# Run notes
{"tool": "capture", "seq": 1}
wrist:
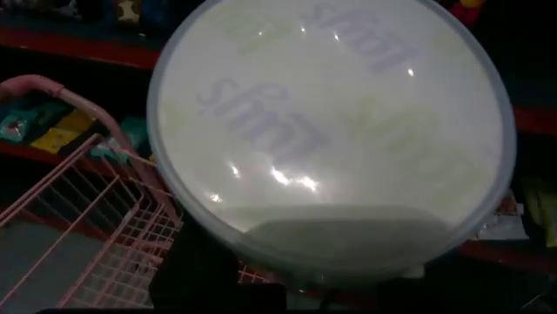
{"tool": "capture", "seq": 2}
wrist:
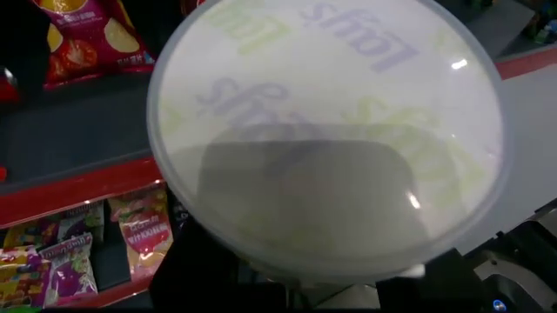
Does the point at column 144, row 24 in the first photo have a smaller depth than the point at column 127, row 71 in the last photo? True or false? False
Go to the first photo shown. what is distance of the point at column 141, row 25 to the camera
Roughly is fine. 61 centimeters
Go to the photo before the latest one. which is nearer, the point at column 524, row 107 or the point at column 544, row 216 The point at column 524, row 107
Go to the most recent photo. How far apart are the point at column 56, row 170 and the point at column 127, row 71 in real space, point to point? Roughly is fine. 20 centimeters
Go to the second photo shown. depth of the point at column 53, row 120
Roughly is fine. 39 centimeters
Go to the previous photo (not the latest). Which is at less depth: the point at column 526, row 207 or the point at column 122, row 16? The point at column 122, row 16
